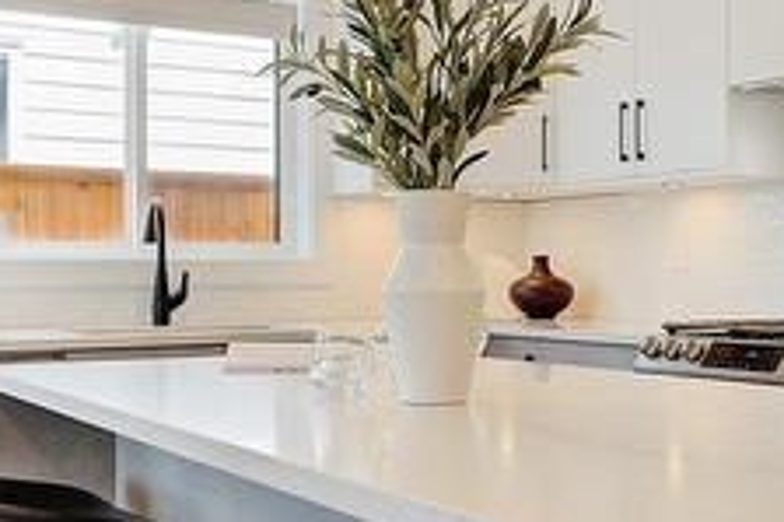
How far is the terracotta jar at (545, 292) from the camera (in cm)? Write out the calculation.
Edge pixels: (529, 258), (572, 302)
True span: about 22.3 cm
Span in pixels = sqrt((572 - 529)^2 + (302 - 258)^2) = 62 px
Focal length: about 1340 px
Depth = focal length * true span / span in pixels = 1340 * 22.3 / 62 = 482.0 cm
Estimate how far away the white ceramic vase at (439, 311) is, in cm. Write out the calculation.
Edge pixels: (434, 190), (434, 406)
True span: about 31.6 cm
Span in pixels = 406 - 190 = 216 px
Depth = focal length * true span / span in pixels = 1340 * 31.6 / 216 = 196.0 cm
